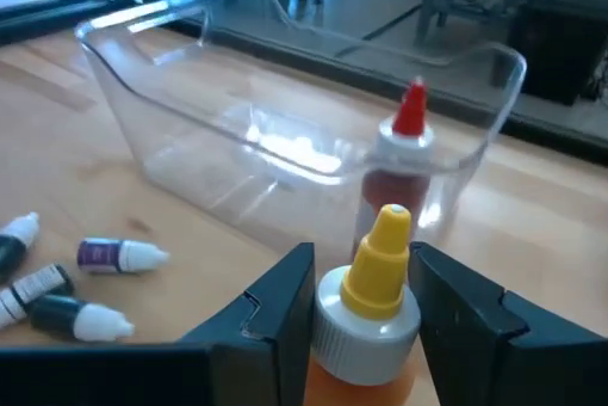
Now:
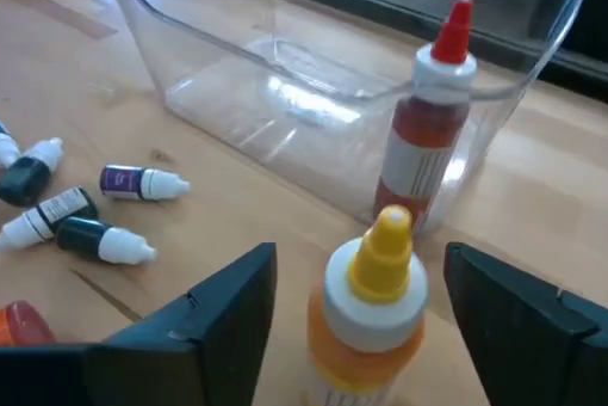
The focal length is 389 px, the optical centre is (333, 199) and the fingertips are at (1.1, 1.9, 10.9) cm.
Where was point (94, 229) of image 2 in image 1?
[70, 307]
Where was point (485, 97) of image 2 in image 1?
[443, 170]
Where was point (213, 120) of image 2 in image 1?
[190, 186]
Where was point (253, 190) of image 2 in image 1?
[230, 255]
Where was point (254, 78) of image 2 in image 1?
[229, 148]
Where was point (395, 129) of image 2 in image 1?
[364, 198]
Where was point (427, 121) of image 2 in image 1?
[393, 191]
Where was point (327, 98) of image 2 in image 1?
[299, 168]
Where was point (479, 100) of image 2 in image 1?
[438, 172]
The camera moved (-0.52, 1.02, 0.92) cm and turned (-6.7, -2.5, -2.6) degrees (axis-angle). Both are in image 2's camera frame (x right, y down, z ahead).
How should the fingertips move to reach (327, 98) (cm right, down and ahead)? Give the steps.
In image 1: (299, 168)
Lens distortion: small
With the camera's turn undone = (299, 168) rotated by (6.7, 2.5, 2.6) degrees = (318, 121)
Parallax in y = 121 - 98 = 23 px
Pixels from centre = 121 - 199 = -78 px
Depth = (focal length × move down - pixels from centre × move ahead) / parallax = (389 × 1.02 - (-78) × 0.92) / 23 = (396.78 - (-71.76)) / 23 = 468.54 / 23 = 20.4 cm
Right of the camera = (x - centre x) × depth / focal length = (327 - 333) × 20.4 / 389 = -0.3 cm
Down from the camera = (y - centre y) × depth / focal length = (98 - 199) × 20.4 / 389 = -5.3 cm
Offset = (right, down, depth) - fingertips = (-0.3, -5.3, 20.4) - (1.1, 1.9, 10.9) = (-1.4, -7.2, 9.5) cm
Between the fingers? no
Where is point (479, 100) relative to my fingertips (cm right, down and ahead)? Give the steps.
In image 1: (438, 172)
Lens distortion: small
With the camera's turn undone = (438, 172) rotated by (6.7, 2.5, 2.6) degrees = (460, 130)
Parallax in y = 130 - 100 = 30 px
Pixels from centre = 130 - 199 = -69 px
Depth = (focal length × move down - pixels from centre × move ahead) / parallax = (389 × 1.02 - (-69) × 0.92) / 30 = (396.78 - (-63.48)) / 30 = 460.26 / 30 = 15.3 cm
Right of the camera = (x - centre x) × depth / focal length = (479 - 333) × 15.3 / 389 = 5.7 cm
Down from the camera = (y - centre y) × depth / focal length = (100 - 199) × 15.3 / 389 = -3.9 cm
Offset = (right, down, depth) - fingertips = (5.7, -3.9, 15.3) - (1.1, 1.9, 10.9) = (4.6, -5.8, 4.4) cm
Between the fingers? no
